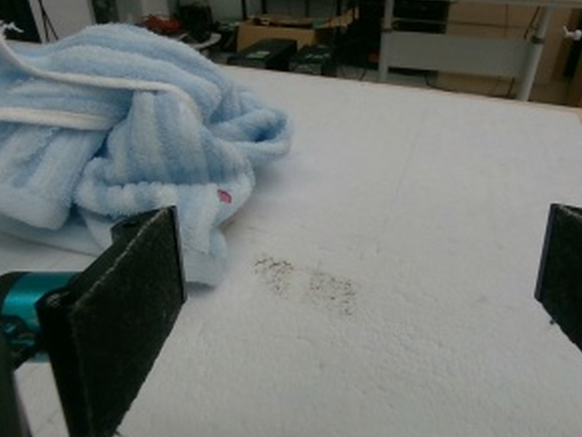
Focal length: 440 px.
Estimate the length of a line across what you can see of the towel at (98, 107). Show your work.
Physical size ~ 11.6 cm
Edge pixels: (59, 246), (122, 25)
Size in pixels = sqrt((122 - 59)**2 + (246 - 25)**2) = 230 px
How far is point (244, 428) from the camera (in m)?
0.134
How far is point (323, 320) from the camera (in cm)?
17.2
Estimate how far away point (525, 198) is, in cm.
25.3
